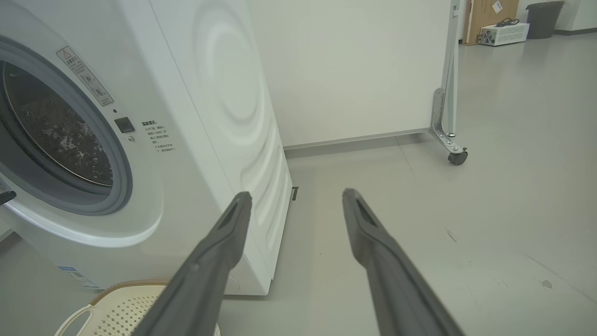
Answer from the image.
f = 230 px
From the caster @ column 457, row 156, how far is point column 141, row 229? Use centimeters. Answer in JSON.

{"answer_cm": 95.2}

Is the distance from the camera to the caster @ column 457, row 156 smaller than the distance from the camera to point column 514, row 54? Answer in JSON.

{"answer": true}

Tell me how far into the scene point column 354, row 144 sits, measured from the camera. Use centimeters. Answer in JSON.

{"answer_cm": 108.3}

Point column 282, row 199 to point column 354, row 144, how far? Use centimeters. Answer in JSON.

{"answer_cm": 51.8}

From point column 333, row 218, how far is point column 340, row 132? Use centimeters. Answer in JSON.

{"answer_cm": 37.0}

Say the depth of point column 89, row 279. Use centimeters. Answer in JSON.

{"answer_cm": 58.3}

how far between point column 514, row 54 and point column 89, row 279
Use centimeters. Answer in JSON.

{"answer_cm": 279.8}

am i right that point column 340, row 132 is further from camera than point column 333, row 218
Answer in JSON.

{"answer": true}

